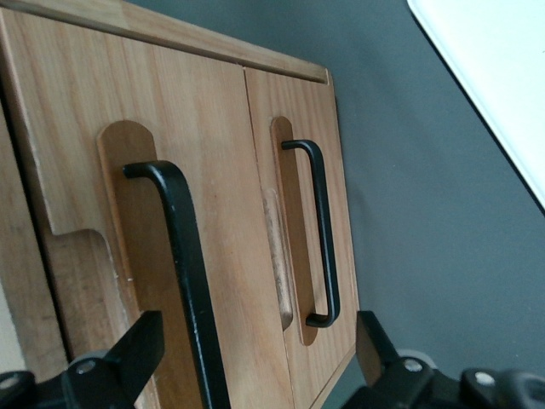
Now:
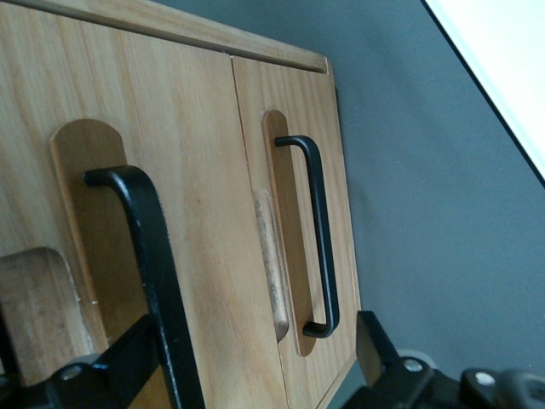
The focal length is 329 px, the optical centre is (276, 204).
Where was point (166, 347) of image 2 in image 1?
[193, 317]
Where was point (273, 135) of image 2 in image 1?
[280, 139]
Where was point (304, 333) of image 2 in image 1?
[307, 323]
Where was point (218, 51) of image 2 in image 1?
[232, 63]
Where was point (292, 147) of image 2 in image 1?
[297, 151]
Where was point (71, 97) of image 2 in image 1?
[114, 101]
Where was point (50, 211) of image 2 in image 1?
[96, 198]
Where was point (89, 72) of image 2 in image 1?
[128, 80]
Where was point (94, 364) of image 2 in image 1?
on the gripper
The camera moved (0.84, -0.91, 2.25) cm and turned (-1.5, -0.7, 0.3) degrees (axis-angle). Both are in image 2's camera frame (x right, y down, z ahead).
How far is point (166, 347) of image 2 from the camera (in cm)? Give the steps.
Same point in image 1: (193, 317)
Lens distortion: small
Without the rotation = (193, 317) rotated by (1.5, 0.7, -0.3) degrees = (199, 308)
Parallax in y = 308 − 347 = -39 px
Pixels from centre = 308 − 204 = 104 px
Depth = (focal length × move down − pixels from centre × move ahead) / parallax = (329 × (-0.91) − 104 × 2.25) / (-39) = (-299.39 − 234) / (-39) = -533.39 / (-39) = 13.7 cm
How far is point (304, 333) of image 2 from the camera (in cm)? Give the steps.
Same point in image 1: (307, 323)
Lens distortion: small
Without the rotation = (307, 323) rotated by (1.5, 0.7, -0.3) degrees = (311, 313)
Parallax in y = 313 − 333 = -20 px
Pixels from centre = 313 − 204 = 109 px
Depth = (focal length × move down − pixels from centre × move ahead) / parallax = (329 × (-0.91) − 109 × 2.25) / (-20) = (-299.39 − 245.25) / (-20) = -544.64 / (-20) = 27.2 cm
